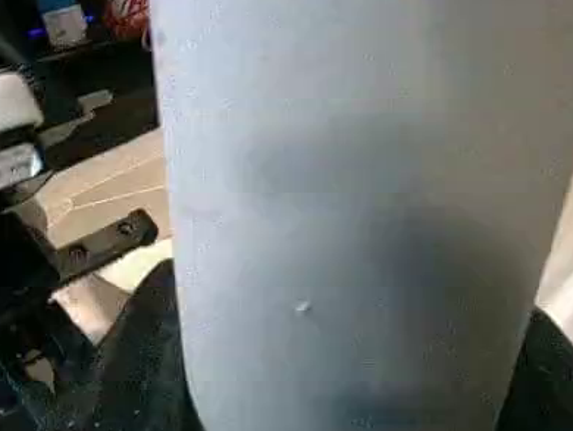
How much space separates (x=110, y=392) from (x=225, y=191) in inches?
1.10

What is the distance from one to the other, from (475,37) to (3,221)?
18.9 centimetres

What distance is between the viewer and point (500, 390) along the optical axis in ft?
0.214

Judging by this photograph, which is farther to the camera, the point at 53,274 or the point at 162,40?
the point at 53,274

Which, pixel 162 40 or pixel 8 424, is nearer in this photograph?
pixel 162 40

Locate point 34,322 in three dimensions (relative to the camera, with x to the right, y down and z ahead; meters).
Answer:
(-0.088, 0.038, 0.199)

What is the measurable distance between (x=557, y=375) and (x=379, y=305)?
3.1 cm

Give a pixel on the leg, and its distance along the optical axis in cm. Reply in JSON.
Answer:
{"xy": [369, 181], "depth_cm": 4.9}

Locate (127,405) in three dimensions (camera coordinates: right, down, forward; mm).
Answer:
(-18, 21, 62)

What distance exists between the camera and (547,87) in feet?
0.159

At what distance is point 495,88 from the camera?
4.7 centimetres

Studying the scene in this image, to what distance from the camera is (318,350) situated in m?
0.056

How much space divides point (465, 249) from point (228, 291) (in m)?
0.023

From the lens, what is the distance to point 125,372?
0.066m

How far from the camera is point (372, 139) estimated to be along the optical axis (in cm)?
4.7

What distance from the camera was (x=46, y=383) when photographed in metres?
0.200

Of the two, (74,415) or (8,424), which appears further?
(8,424)

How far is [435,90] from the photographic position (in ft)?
0.150
